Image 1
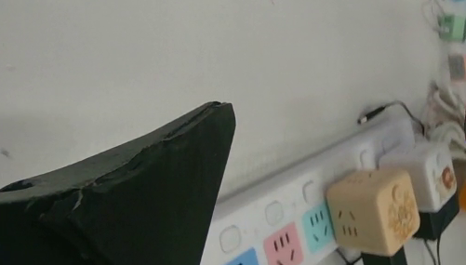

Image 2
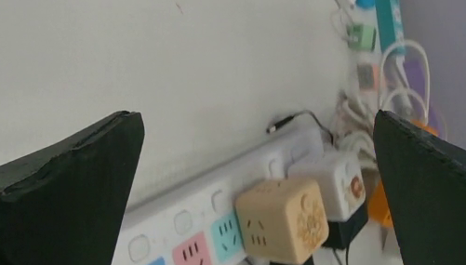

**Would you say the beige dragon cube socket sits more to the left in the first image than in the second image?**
No.

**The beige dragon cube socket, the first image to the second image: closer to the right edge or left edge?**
Left edge.

